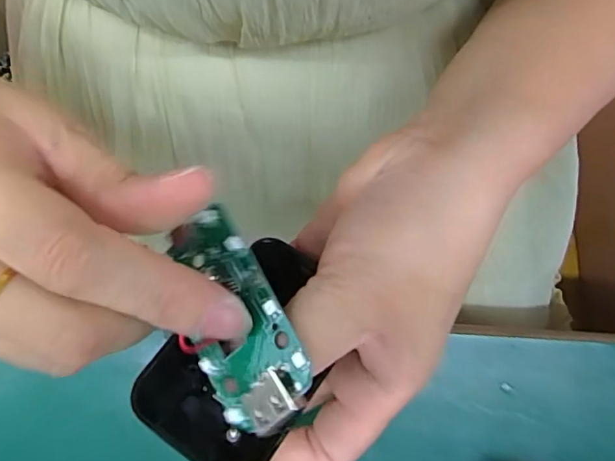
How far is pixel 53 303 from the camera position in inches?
4.87

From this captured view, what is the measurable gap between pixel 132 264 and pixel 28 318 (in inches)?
1.19

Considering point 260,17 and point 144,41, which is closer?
point 260,17

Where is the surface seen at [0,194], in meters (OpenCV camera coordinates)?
(-0.068, -0.008, 0.112)

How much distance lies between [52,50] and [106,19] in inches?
1.83

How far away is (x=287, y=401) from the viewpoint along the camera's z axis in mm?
126

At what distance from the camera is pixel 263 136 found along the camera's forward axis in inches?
10.67

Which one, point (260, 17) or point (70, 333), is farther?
point (260, 17)

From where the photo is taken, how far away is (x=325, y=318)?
0.434 feet

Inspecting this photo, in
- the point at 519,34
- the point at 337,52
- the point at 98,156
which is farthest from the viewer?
the point at 337,52

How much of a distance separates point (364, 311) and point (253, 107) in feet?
0.519

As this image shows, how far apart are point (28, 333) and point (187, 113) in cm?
16.8

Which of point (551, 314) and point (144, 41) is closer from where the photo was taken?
point (144, 41)

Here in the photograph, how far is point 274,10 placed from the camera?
190 millimetres

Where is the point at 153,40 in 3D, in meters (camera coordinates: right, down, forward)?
(-0.079, -0.097, 0.250)

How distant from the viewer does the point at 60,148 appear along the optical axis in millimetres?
143

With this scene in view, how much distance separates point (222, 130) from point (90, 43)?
8.4 centimetres

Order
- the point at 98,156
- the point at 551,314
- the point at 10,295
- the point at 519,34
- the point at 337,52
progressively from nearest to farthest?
the point at 10,295, the point at 98,156, the point at 519,34, the point at 337,52, the point at 551,314

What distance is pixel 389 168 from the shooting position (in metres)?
0.155

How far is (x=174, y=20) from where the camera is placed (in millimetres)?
197

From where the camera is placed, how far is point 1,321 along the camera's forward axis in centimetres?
12.1

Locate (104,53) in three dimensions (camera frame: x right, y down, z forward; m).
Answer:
(-0.108, -0.094, 0.260)

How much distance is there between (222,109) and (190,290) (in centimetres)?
16.0
